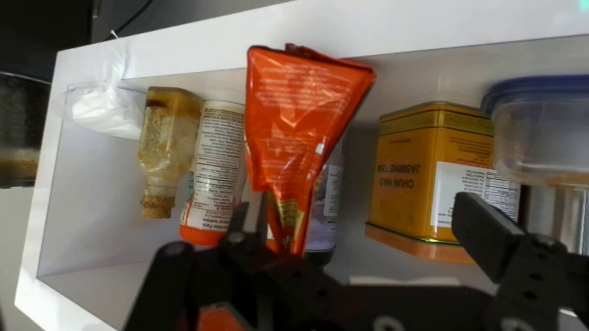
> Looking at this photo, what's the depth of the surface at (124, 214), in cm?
41.8 centimetres from the camera.
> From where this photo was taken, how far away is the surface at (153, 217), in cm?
31.0 centimetres from the camera.
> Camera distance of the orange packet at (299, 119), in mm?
It's about 171 millimetres away.
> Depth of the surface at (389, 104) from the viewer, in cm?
Approximately 26.5 centimetres.
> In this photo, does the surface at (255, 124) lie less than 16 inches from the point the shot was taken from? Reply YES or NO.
YES
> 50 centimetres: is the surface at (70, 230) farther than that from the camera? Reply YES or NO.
NO
